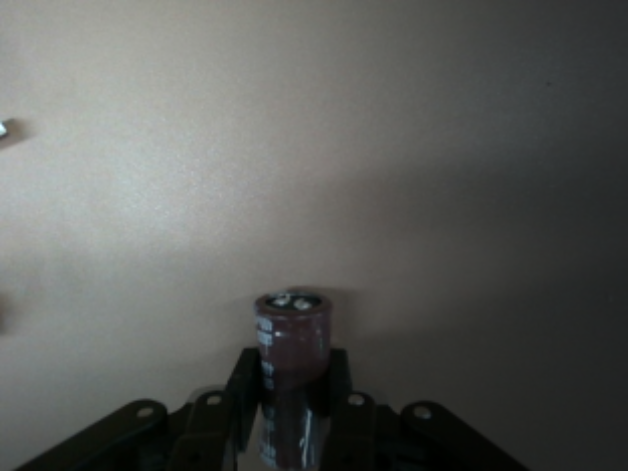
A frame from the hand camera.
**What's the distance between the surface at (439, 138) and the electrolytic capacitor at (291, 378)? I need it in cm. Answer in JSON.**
{"result_cm": 10.9}

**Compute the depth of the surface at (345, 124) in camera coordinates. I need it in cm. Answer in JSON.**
{"result_cm": 15.6}

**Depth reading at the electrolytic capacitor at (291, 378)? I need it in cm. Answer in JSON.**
{"result_cm": 13.5}

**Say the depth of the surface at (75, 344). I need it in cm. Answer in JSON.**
{"result_cm": 18.0}

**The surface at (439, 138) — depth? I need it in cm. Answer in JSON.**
{"result_cm": 15.4}

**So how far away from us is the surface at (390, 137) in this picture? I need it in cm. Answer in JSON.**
{"result_cm": 15.5}

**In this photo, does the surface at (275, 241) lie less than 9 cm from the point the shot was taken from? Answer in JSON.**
{"result": false}

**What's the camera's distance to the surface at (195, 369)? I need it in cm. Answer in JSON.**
{"result_cm": 17.6}

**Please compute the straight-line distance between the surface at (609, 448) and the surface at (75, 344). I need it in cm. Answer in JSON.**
{"result_cm": 24.6}

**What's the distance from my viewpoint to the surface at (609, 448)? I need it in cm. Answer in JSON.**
{"result_cm": 16.4}

